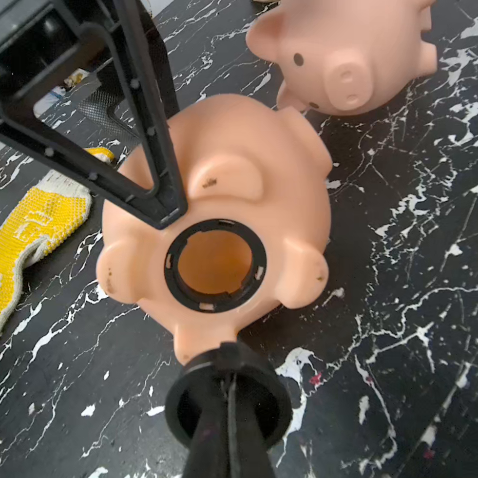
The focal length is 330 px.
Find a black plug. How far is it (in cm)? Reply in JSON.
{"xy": [275, 409], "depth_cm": 8.1}
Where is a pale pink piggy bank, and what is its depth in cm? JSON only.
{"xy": [358, 27], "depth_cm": 18.2}
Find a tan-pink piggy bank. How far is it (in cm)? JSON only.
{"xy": [232, 178], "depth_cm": 12.5}
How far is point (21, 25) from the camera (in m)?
0.078
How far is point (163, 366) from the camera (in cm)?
19.6
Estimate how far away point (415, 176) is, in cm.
20.2
